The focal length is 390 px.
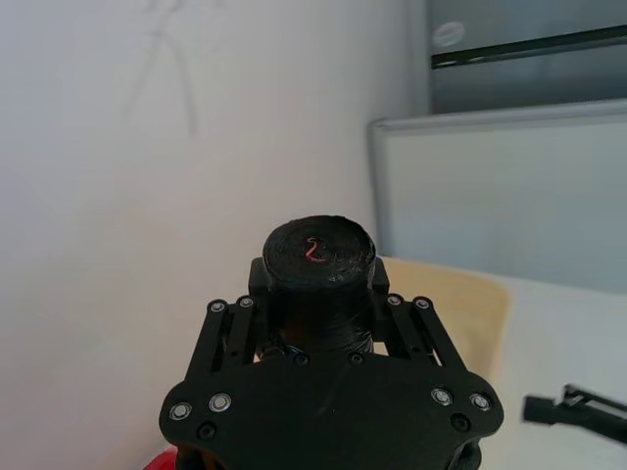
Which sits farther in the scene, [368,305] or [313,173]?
[313,173]

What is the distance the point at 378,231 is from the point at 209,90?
49.0 cm

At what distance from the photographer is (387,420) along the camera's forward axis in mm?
97

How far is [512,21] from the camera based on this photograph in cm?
91.9

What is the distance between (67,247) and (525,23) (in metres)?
1.062

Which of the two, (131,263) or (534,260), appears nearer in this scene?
(131,263)

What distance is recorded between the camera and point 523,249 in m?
0.728

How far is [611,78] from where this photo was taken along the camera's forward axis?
34.82 inches

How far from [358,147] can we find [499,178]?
0.270 metres

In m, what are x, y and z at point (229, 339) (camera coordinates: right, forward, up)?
(-0.030, 0.141, -0.037)

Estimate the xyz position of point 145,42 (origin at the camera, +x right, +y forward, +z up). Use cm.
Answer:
(-14.3, 32.6, 16.6)

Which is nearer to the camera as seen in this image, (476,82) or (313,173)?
(313,173)

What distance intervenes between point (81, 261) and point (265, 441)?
11.56 inches

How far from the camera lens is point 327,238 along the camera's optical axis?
0.525ft

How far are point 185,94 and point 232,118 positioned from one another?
6.5 centimetres

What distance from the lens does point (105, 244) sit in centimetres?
33.6

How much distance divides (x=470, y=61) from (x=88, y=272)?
1.007 metres

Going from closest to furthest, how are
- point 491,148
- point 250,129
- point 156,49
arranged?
point 156,49 < point 250,129 < point 491,148

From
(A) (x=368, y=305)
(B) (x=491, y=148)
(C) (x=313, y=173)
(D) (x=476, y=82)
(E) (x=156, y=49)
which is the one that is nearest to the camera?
(A) (x=368, y=305)

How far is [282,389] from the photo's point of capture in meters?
0.107

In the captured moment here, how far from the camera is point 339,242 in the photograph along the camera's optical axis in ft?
0.519

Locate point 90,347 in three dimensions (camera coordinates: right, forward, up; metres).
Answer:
(-0.198, 0.342, -0.099)

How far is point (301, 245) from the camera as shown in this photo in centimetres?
15.9
